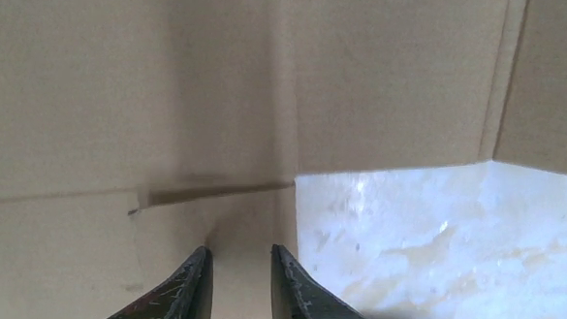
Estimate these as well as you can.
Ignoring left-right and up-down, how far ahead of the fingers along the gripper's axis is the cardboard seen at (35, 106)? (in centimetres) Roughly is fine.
3 cm.
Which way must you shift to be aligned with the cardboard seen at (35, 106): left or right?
Left.
